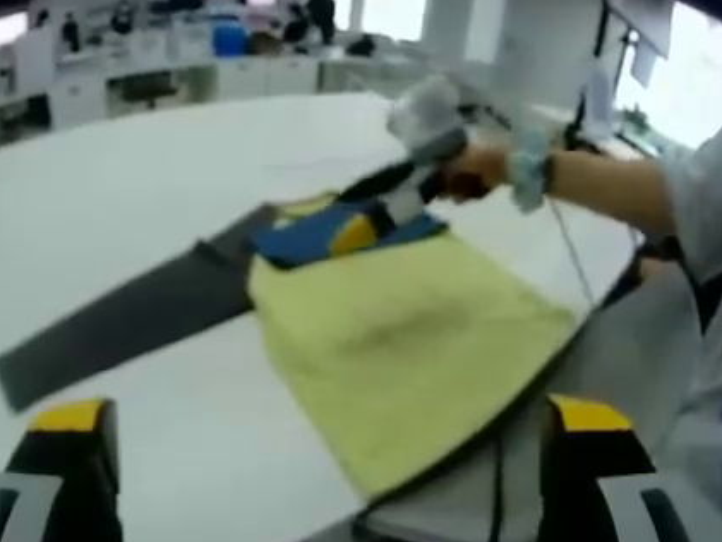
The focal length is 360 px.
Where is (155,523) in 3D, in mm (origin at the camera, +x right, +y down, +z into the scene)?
(-147, 194, 192)

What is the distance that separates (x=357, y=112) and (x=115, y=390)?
3.546 feet

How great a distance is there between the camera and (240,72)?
2.149 metres

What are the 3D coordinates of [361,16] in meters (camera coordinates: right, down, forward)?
(0.103, -4.459, 5.299)

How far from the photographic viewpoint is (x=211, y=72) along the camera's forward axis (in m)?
2.129

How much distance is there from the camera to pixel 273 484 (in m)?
0.245

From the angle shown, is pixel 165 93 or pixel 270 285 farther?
pixel 165 93

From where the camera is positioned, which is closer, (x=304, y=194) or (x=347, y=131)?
(x=304, y=194)

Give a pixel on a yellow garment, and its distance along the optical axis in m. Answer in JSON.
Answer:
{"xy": [407, 330], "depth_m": 0.400}

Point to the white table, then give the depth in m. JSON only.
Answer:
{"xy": [21, 218], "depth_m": 0.424}

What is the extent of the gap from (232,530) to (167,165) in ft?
2.175

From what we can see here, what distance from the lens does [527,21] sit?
12.516ft

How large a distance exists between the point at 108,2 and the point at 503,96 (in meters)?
6.736

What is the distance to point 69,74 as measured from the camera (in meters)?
1.638

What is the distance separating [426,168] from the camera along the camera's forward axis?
343 mm

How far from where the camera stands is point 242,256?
1.497 feet

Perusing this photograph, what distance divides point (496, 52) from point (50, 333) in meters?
5.223

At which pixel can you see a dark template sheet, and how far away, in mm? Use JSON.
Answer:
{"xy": [132, 313], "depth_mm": 345}

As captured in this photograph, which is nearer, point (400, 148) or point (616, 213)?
point (616, 213)

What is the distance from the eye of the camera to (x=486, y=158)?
34.3 cm
